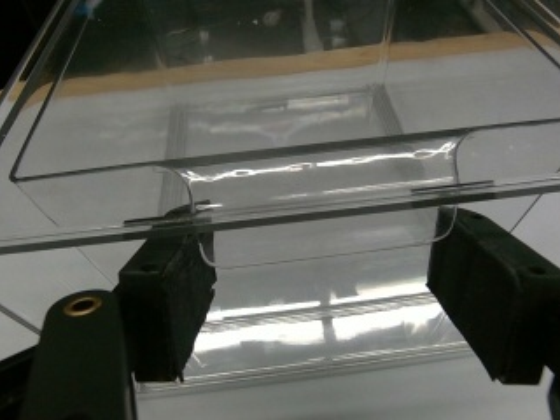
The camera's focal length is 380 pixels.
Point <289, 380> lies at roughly 15.8cm from the camera.
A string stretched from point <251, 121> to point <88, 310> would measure 20.6cm.
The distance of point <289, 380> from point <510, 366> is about 10.4cm.
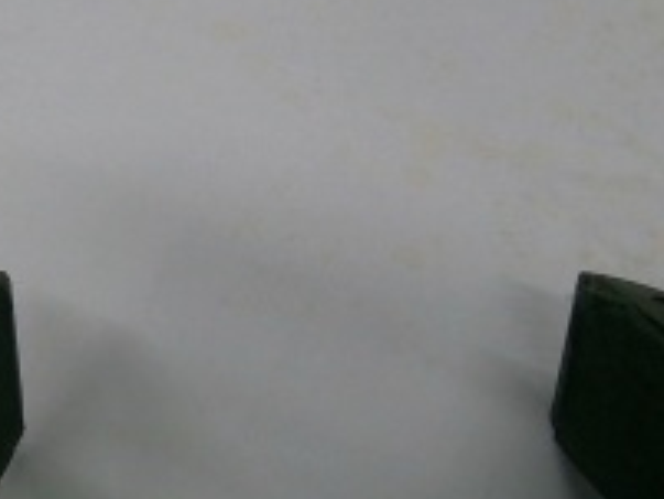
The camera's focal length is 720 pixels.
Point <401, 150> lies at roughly 13.5cm from the camera.
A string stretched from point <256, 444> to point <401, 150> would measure 6.0cm.
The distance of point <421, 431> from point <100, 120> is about 8.2cm.
